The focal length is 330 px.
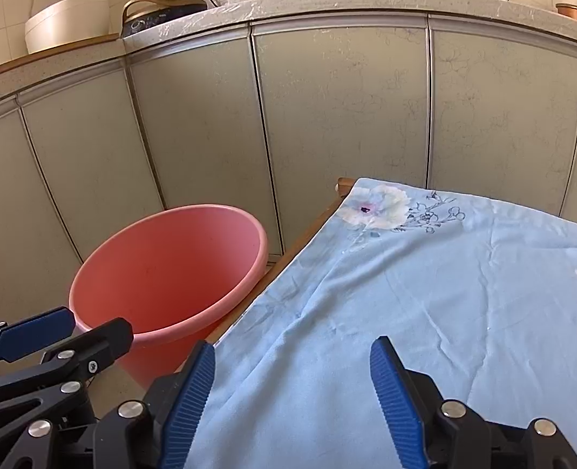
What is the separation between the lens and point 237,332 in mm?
241

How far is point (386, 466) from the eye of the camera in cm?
14.8

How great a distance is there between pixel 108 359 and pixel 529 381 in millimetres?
262

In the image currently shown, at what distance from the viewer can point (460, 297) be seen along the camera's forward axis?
0.25 meters

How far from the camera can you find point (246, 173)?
883 mm

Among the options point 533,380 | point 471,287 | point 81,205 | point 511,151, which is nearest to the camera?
point 533,380

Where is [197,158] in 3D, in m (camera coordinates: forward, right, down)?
(0.895, -0.256, -0.217)

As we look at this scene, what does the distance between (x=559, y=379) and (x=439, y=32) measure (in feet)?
2.20

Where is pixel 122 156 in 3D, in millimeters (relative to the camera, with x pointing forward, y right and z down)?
(818, -456, -220)

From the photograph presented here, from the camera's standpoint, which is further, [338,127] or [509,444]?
[338,127]

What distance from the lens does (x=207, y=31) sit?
26.83 inches

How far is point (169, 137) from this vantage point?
87.9 cm

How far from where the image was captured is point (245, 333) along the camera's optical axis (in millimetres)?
241

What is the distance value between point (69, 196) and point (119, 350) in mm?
687

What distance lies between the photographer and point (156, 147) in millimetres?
909

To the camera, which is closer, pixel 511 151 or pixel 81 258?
pixel 511 151

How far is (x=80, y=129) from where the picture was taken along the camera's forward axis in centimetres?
66.4

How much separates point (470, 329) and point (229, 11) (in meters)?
0.77

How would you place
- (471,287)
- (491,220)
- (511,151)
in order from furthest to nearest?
(511,151) > (491,220) > (471,287)

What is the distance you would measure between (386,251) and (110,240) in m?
0.33

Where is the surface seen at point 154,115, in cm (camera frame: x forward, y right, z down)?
(85.0, -37.9, -34.4)

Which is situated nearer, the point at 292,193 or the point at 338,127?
the point at 338,127

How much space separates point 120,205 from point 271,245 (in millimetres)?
461
